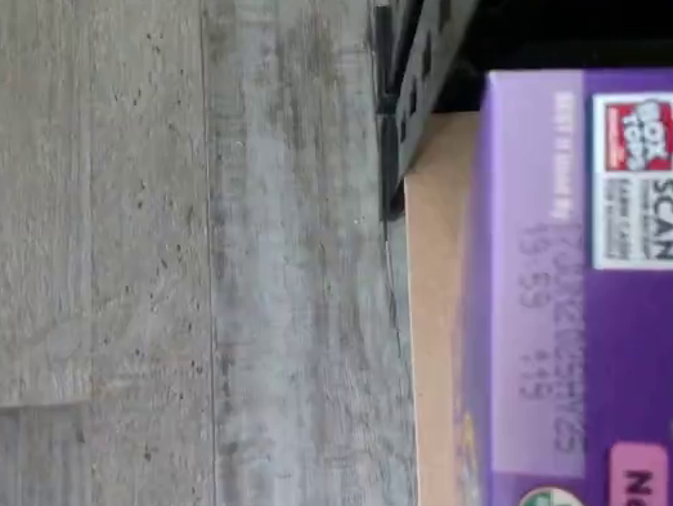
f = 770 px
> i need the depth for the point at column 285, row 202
about 38.5 cm
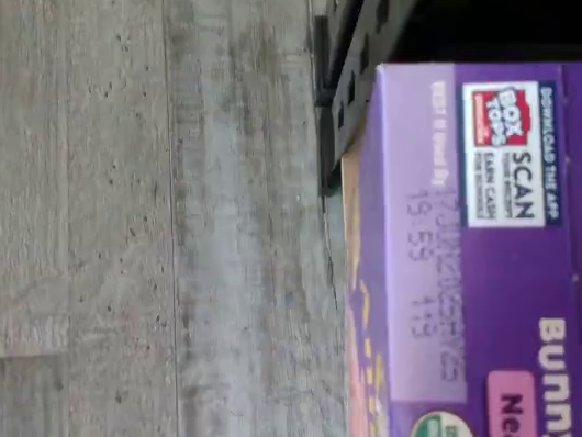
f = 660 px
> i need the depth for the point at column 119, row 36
about 39.4 cm
